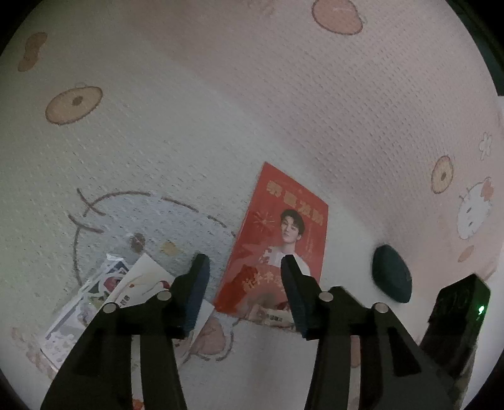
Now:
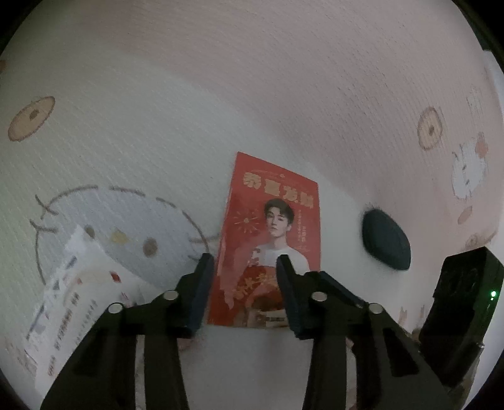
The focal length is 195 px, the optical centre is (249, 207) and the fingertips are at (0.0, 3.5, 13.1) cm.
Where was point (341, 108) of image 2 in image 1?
[366, 147]
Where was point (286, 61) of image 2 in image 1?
[323, 96]
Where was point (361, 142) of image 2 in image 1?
[380, 180]
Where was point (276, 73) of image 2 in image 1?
[313, 106]
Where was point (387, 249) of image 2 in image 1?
[392, 281]
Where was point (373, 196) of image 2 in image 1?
[386, 232]
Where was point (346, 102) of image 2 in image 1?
[371, 142]
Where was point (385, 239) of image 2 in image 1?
[392, 272]
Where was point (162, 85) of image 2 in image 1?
[210, 99]
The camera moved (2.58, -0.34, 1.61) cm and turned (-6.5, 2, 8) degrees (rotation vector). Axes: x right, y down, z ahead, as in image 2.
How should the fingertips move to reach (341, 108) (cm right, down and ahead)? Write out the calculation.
Match in image 1: (366, 147)
Lens distortion: too large to triangulate
Estimated depth ≈ 20.7 cm
Right of the camera ≈ 12.0 cm
Down from the camera ≈ -12.8 cm
From the fingertips = (right, down, depth) - fingertips = (12.0, -12.8, 20.7) - (0.0, 3.5, 13.1) = (12.0, -16.3, 7.6) cm
Between the fingers? no
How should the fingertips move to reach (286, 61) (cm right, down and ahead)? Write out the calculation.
Match in image 1: (323, 96)
Lens distortion: too large to triangulate
Estimated depth ≈ 18.6 cm
Right of the camera ≈ 4.6 cm
Down from the camera ≈ -17.8 cm
From the fingertips = (right, down, depth) - fingertips = (4.6, -17.8, 18.6) - (0.0, 3.5, 13.1) = (4.6, -21.3, 5.5) cm
Between the fingers? no
